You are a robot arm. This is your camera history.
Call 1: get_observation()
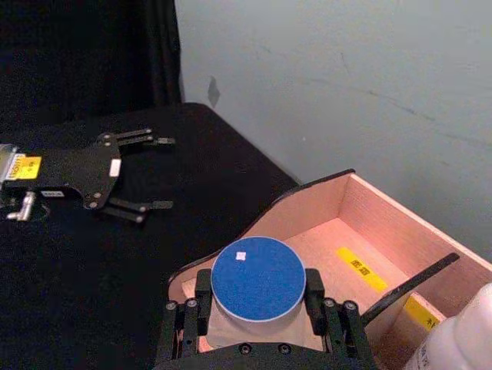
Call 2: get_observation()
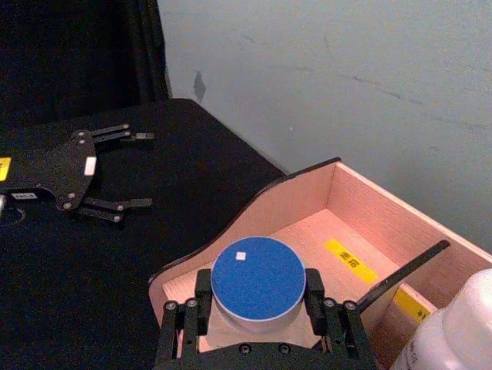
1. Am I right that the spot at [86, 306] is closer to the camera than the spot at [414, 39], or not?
no
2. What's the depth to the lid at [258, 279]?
around 6 in
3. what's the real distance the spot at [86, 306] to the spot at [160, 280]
around 5 in
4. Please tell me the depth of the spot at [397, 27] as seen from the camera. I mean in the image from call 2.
around 11 in
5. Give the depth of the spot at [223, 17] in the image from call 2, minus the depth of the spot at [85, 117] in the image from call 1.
-11 in
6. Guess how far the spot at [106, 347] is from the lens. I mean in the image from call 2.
around 11 in
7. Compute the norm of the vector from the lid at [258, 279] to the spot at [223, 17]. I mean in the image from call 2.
around 20 in
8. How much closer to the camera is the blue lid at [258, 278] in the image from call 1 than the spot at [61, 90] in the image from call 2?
24 in
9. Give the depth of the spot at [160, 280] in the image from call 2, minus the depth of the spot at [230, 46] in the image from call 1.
-15 in
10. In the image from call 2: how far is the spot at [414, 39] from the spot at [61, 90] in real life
around 31 in
